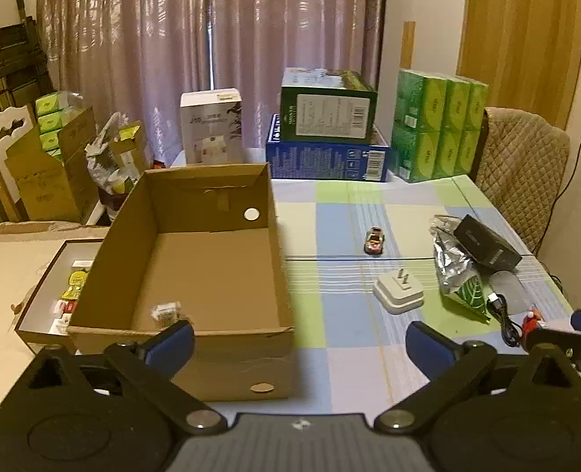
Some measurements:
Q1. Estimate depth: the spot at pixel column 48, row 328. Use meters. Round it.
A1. 0.66 meters

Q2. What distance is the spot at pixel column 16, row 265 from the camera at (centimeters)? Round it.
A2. 88 centimeters

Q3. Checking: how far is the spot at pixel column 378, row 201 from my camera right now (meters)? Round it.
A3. 0.69 meters

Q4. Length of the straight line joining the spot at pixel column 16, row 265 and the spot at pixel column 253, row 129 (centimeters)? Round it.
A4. 133 centimeters

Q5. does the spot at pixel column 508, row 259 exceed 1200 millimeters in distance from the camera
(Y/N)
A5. N

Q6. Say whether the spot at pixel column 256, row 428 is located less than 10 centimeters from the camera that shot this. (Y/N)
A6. Y

